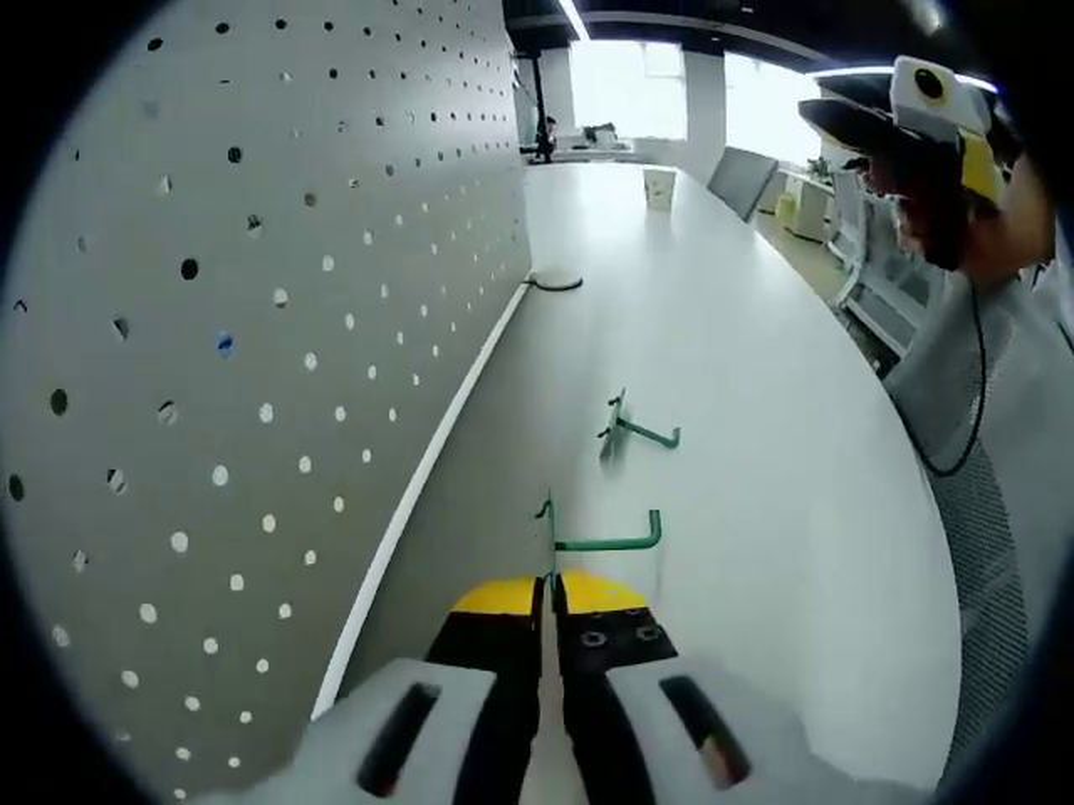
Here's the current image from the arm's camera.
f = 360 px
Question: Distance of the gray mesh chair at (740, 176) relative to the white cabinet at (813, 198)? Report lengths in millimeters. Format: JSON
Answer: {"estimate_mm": 3560}

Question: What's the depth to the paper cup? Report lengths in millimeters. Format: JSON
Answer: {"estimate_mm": 580}

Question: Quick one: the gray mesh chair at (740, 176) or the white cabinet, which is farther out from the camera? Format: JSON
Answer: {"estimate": "white cabinet"}

